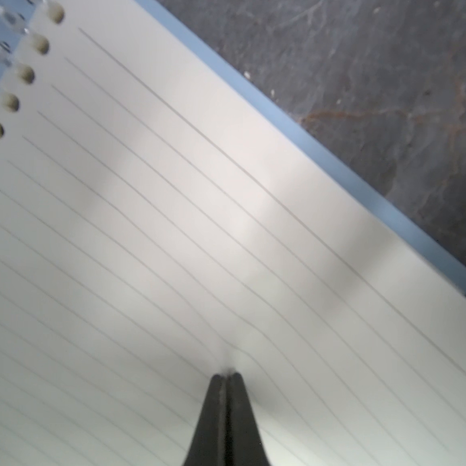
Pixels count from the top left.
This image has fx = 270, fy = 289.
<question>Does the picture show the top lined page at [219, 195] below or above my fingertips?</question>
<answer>The top lined page at [219, 195] appears above the fingertips in the picture.</answer>
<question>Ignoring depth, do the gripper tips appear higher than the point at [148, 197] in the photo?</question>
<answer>No.</answer>
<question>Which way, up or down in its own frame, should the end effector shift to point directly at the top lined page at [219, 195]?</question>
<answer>Shift up.</answer>
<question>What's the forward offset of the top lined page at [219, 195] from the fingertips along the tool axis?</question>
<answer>That'd be 20mm.</answer>
